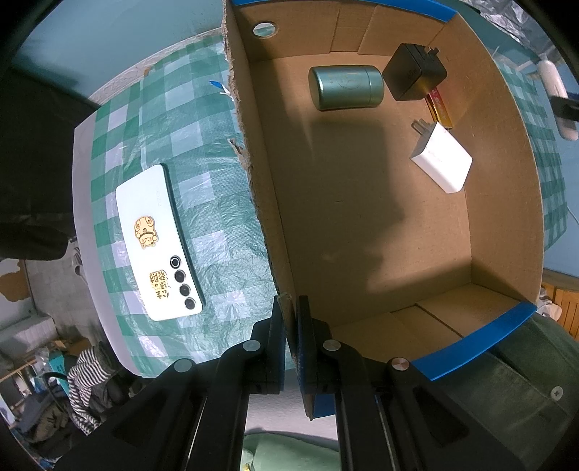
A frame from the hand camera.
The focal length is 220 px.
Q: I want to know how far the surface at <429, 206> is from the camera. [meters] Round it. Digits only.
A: 0.20
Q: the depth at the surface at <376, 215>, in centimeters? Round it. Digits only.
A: 20
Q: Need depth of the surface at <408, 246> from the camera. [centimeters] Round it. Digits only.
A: 20
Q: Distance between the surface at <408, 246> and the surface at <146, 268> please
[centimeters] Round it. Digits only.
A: 28
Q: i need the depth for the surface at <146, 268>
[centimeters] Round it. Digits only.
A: 20
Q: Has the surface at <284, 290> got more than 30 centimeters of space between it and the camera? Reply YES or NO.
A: NO
